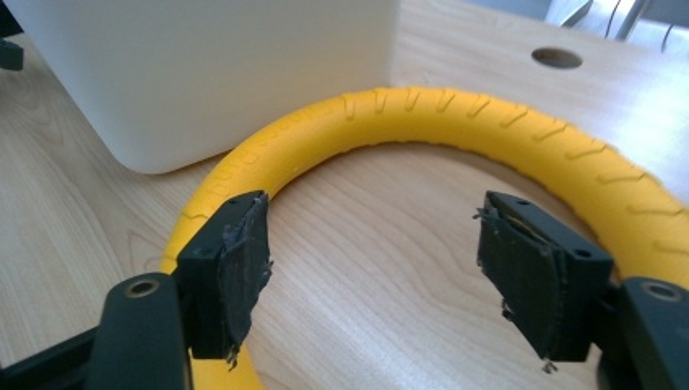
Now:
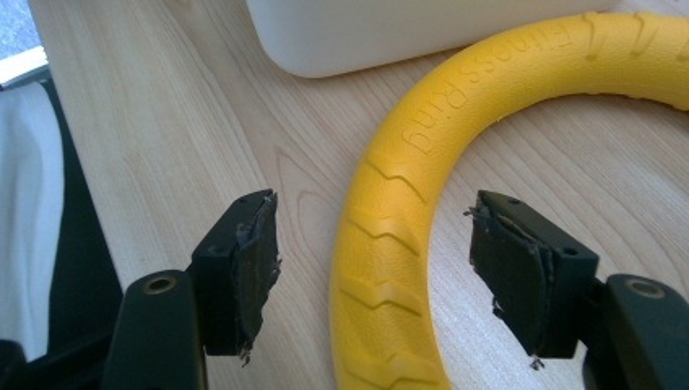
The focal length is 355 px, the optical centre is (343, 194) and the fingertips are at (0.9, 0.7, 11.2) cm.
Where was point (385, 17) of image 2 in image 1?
[198, 117]
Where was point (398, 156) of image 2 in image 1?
[202, 203]
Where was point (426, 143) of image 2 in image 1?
[225, 190]
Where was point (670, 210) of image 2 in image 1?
[446, 213]
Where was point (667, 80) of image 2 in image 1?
[411, 125]
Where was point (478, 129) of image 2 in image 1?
[277, 178]
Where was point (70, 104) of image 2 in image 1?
out of view
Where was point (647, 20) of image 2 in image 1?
[379, 91]
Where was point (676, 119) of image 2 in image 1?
[436, 151]
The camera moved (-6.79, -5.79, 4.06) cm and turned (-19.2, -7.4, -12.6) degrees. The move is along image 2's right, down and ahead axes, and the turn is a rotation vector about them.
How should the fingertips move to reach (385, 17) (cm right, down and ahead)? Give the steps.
Same point in image 1: (198, 117)
Lens distortion: small
Corrected for the turn = (198, 117) rotated by (19.2, 7.4, 12.6) degrees = (267, -46)
Disparity in x = 267 − 385 = -118 px
Pixels from centre = 267 − 343 = -76 px
Depth = (focal length × move right − pixels from centre × move ahead) ÷ disparity = (355 × (-6.79) − (-76) × 4.06) ÷ (-118) = (-2410.45 − (-308.56)) ÷ (-118) = -2101.89 ÷ (-118) = 17.8 cm
Right of the camera = (x − centre x) × depth ÷ focal length = (385 − 343) × 17.8 ÷ 355 = 2.1 cm
Down from the camera = (y − centre y) × depth ÷ focal length = (17 − 194) × 17.8 ÷ 355 = -8.9 cm
From the fingertips = (right, down, depth) − fingertips = (2.1, -8.9, 17.8) − (0.9, 0.7, 11.2) = (1.2, -9.6, 6.6) cm
Would closing now pinch that exact spot? no
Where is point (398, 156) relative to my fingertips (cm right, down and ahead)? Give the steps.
Same point in image 1: (202, 203)
Lens distortion: small
Corrected for the turn = (202, 203) rotated by (19.2, 7.4, 12.6) degrees = (261, 56)
Disparity in x = 261 − 398 = -137 px
Pixels from centre = 261 − 343 = -82 px
Depth = (focal length × move right − pixels from centre × move ahead) ÷ disparity = (355 × (-6.79) − (-82) × 4.06) ÷ (-137) = (-2410.45 − (-332.92)) ÷ (-137) = -2077.53 ÷ (-137) = 15.2 cm
Right of the camera = (x − centre x) × depth ÷ focal length = (398 − 343) × 15.2 ÷ 355 = 2.4 cm
Down from the camera = (y − centre y) × depth ÷ focal length = (156 − 194) × 15.2 ÷ 355 = -1.6 cm
From the fingertips = (right, down, depth) − fingertips = (2.4, -1.6, 15.2) − (0.9, 0.7, 11.2) = (1.5, -2.3, 4.0) cm
Would closing now pinch that exact spot? no
